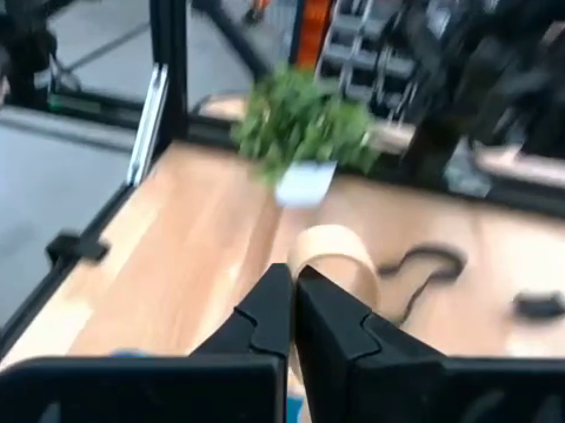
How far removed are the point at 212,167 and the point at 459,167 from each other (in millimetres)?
338

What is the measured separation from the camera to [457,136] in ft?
1.624

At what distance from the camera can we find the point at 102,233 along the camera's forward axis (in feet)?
1.295

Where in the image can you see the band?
[336, 254]

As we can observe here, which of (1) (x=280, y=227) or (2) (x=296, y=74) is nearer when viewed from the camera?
(2) (x=296, y=74)

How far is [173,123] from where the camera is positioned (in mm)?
526

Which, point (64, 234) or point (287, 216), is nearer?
point (64, 234)

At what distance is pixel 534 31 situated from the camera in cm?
33.5

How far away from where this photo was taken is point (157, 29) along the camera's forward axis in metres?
0.445

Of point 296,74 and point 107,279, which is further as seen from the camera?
point 296,74

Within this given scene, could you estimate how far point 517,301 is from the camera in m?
0.400

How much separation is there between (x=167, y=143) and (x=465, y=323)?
1.401ft

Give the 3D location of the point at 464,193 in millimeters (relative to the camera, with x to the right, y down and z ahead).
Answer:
(238, -24, 523)

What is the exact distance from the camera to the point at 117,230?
0.401m

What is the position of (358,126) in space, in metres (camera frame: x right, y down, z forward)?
(0.076, -0.087, 0.399)

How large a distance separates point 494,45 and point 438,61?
79 millimetres

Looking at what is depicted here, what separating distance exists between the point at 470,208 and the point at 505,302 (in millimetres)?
150

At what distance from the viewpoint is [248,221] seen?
1.455 ft
